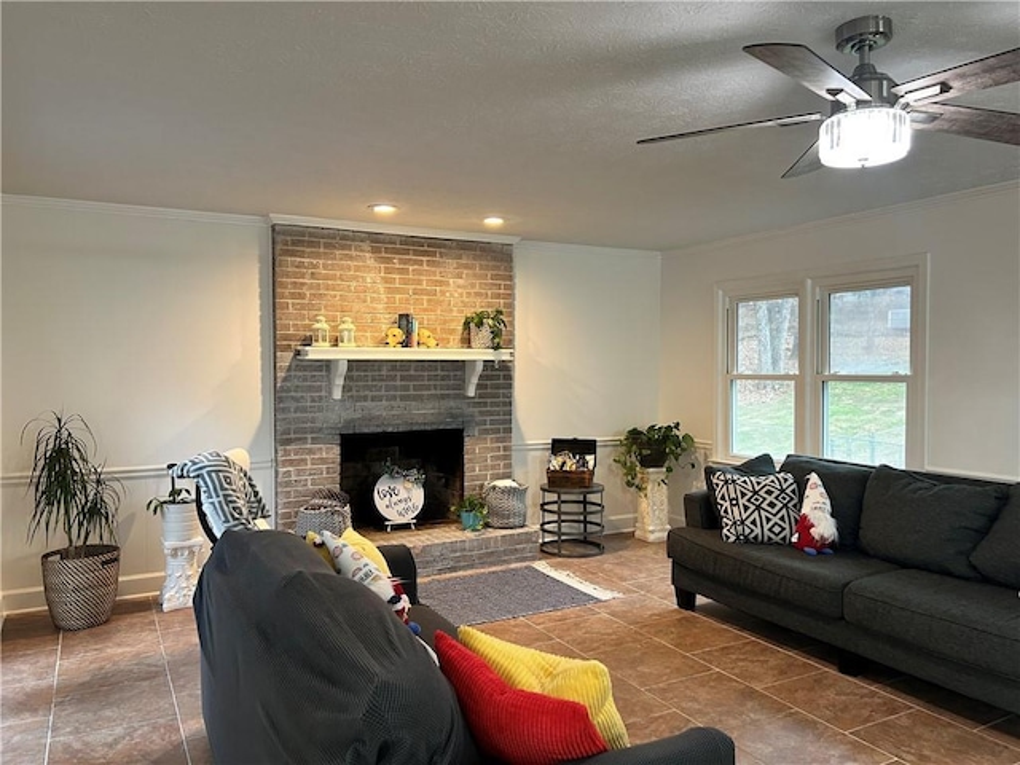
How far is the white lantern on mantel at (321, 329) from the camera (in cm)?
491.8
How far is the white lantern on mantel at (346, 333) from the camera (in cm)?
499.2
